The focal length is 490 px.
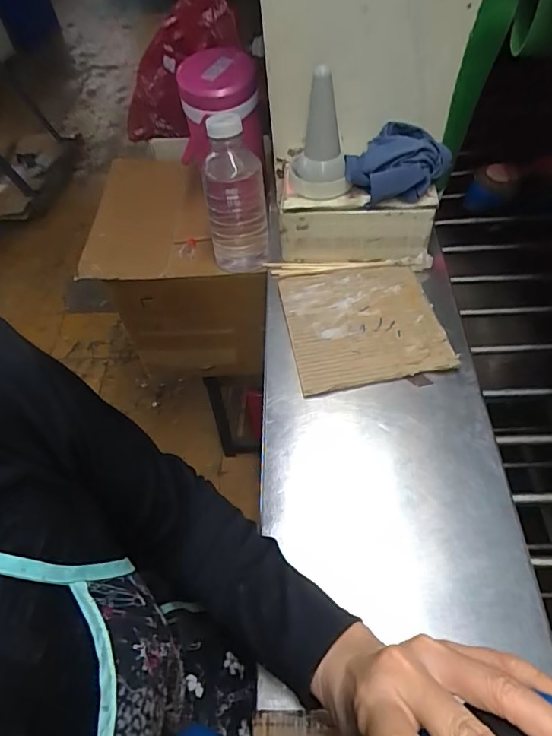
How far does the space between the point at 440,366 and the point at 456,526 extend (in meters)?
0.181

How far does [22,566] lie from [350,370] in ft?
1.326

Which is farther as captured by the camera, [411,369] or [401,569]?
[411,369]

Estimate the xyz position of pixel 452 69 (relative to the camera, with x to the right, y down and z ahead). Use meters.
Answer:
(0.280, -0.474, 0.776)

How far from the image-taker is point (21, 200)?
6.829 ft

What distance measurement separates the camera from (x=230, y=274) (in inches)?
31.25

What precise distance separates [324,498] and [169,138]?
2.639 ft

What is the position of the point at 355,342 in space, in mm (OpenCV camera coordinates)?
(93, -30, 575)

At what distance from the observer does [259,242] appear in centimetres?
77.4

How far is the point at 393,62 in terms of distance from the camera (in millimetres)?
708

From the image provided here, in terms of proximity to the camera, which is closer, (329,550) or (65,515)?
(65,515)

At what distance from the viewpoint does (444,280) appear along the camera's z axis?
25.62 inches

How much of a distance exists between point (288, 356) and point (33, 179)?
2258 millimetres

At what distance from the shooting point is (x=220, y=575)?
347 millimetres

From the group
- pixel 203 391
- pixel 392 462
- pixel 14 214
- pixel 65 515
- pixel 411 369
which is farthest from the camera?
pixel 14 214

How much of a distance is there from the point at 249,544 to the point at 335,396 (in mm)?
219

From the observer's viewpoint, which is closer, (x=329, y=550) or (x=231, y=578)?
(x=231, y=578)

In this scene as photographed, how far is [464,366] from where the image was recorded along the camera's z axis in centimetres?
54.7

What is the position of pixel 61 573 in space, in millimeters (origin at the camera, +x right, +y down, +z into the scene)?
(-98, 94, 223)

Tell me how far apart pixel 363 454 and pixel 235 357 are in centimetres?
53.0

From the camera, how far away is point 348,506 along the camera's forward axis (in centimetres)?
46.8

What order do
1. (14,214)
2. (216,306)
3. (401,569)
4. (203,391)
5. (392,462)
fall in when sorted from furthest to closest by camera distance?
(14,214)
(203,391)
(216,306)
(392,462)
(401,569)

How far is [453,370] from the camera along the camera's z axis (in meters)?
0.546
